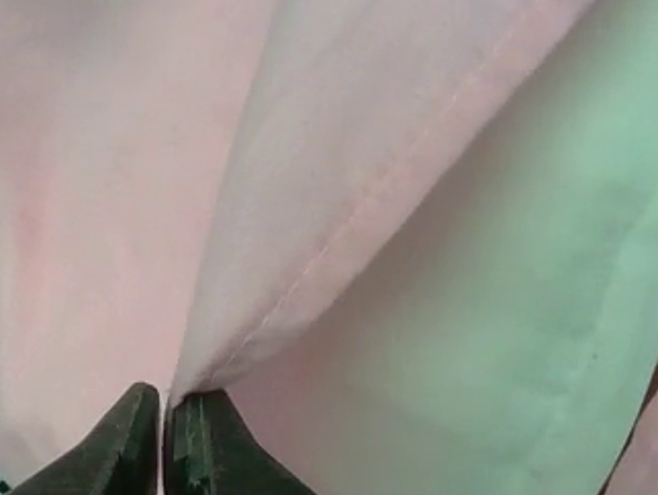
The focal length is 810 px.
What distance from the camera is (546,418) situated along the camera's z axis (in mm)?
205

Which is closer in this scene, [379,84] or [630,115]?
[379,84]

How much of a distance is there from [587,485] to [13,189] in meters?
0.209

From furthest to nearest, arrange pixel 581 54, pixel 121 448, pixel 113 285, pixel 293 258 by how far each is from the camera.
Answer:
pixel 113 285, pixel 581 54, pixel 293 258, pixel 121 448

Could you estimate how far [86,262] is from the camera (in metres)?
0.259

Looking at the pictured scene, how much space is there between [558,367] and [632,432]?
0.026 meters

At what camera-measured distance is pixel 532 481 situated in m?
0.206

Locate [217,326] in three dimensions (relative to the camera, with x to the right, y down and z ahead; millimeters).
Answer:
(-21, 15, 148)

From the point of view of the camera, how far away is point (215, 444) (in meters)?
0.104

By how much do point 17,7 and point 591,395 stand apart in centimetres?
23.3

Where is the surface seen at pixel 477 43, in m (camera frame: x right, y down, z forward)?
(0.029, -0.040, 0.169)

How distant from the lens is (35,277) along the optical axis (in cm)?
27.0

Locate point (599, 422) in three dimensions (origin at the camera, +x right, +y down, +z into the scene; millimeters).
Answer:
(66, 43, 205)

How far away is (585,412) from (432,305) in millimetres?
45

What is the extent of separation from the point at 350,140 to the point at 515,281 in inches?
2.64

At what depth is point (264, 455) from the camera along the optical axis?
0.335ft

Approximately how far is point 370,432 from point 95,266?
0.107 m

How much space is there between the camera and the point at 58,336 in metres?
0.261

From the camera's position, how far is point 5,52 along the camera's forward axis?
0.950 feet

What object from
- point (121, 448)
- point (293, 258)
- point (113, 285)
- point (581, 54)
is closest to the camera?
point (121, 448)

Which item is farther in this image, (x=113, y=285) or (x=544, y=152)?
(x=113, y=285)

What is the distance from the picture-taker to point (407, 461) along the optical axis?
0.691 feet

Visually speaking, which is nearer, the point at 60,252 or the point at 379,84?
the point at 379,84
